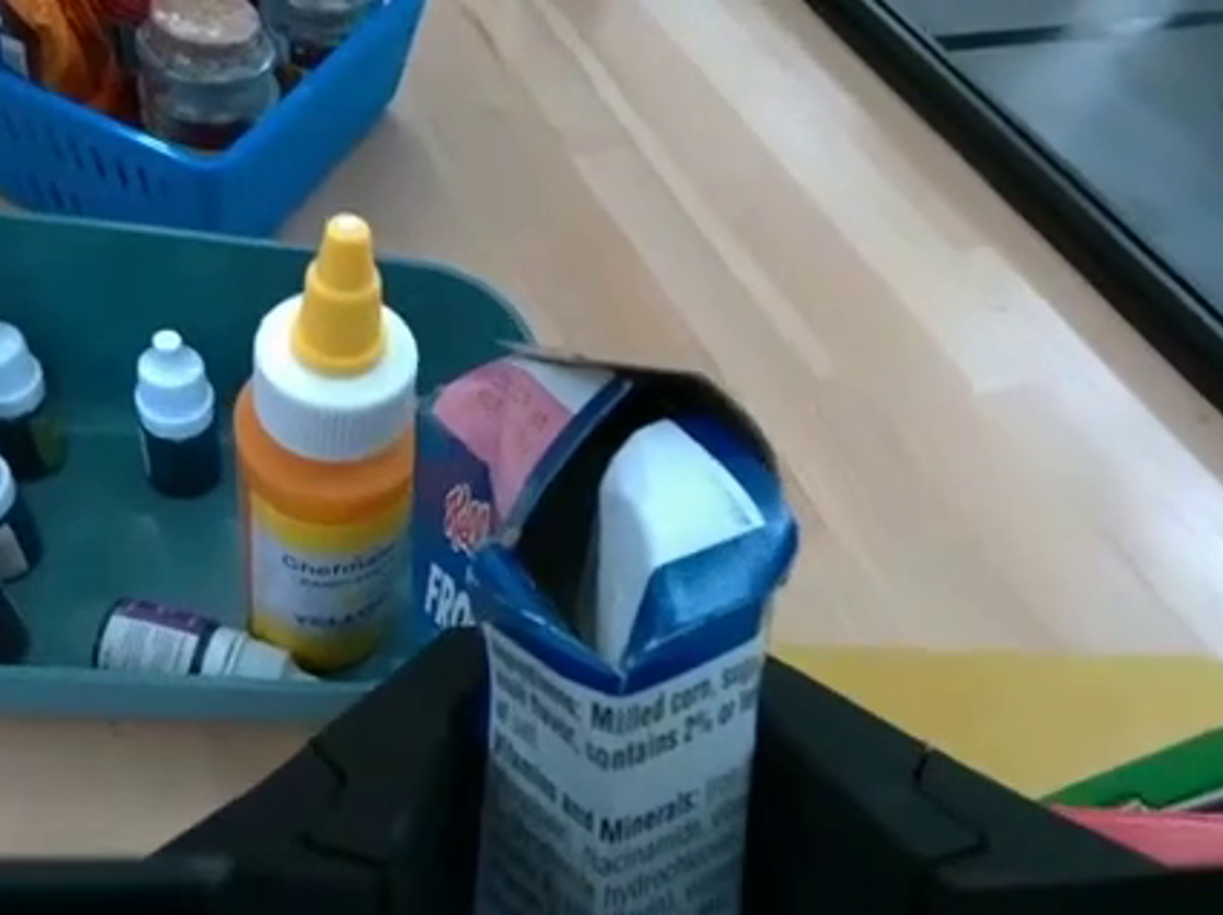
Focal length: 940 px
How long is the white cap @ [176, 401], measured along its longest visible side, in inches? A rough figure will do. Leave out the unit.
1
